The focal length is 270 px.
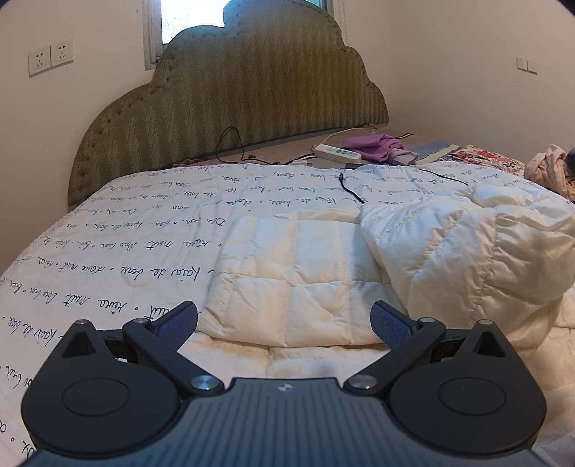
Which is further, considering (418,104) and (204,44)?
(418,104)

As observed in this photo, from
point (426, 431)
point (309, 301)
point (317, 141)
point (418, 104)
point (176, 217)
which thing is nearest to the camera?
point (426, 431)

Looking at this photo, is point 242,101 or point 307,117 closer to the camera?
point 242,101

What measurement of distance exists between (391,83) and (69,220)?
7.306ft

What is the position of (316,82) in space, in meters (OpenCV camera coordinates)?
(0.171, -0.820, 1.257)

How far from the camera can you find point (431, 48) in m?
1.420

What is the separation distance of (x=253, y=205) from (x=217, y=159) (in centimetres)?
57.6

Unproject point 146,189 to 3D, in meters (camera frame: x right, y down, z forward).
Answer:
(-0.324, -0.112, 0.570)

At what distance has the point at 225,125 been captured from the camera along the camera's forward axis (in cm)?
100.5

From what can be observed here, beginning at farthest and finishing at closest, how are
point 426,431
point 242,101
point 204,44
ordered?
point 242,101, point 204,44, point 426,431

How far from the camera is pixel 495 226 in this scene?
0.526ft

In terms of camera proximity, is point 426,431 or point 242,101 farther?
point 242,101

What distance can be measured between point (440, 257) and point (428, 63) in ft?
6.919

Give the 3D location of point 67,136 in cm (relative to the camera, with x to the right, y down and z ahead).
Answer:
(-70.3, -32.8, 61.8)

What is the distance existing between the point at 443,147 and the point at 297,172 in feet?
3.534

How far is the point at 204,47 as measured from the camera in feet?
2.646

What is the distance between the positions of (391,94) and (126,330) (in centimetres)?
230.0

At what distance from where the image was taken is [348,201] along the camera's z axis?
475mm

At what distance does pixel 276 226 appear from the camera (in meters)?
0.322

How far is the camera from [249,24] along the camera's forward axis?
34.63 inches

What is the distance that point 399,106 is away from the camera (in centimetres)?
183.3

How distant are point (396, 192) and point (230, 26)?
93.8 centimetres

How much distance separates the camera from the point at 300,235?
0.311 m
